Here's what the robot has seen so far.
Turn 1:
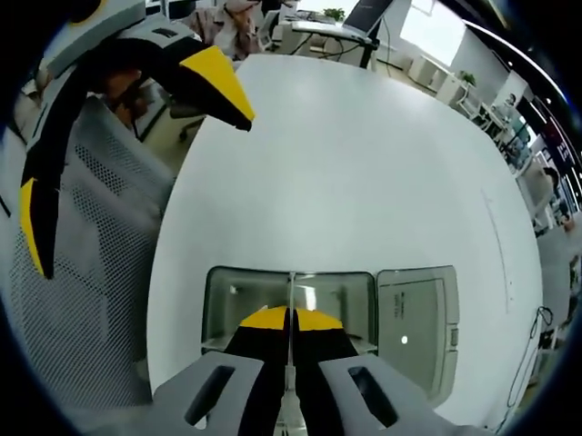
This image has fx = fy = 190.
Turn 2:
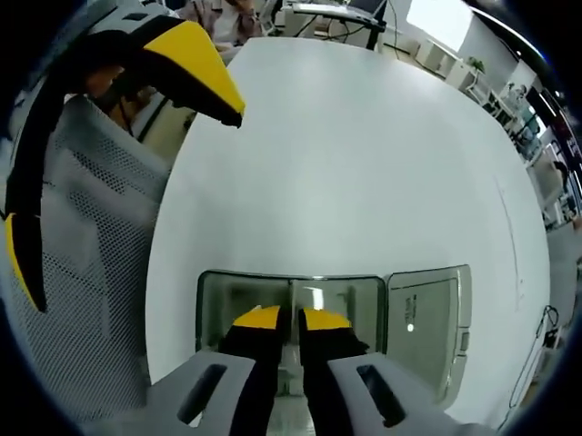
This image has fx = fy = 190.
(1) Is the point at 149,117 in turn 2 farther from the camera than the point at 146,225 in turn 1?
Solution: Yep.
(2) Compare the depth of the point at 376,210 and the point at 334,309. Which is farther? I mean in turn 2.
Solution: The point at 376,210.
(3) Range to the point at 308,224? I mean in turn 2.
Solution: 6.5 in.
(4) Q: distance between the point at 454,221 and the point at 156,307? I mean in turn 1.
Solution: 15.4 in.
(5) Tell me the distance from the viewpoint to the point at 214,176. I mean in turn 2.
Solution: 7.1 in.
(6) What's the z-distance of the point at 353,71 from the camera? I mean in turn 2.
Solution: 11.2 in.
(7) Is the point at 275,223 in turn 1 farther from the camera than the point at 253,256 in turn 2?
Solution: Yep.
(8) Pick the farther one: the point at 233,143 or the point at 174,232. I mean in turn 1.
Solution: The point at 233,143.
